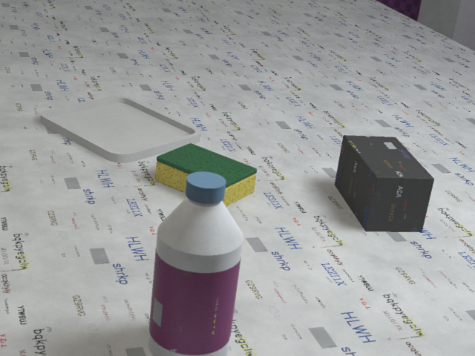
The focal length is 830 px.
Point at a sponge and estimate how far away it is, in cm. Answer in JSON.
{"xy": [205, 161], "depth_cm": 96.5}
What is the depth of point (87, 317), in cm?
71.0
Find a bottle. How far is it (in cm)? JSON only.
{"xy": [195, 274], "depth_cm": 62.3}
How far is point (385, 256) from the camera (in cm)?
87.0
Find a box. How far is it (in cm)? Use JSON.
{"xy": [383, 184], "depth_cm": 89.5}
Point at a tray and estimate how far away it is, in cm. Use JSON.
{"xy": [119, 128], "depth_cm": 110.5}
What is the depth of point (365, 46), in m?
1.67
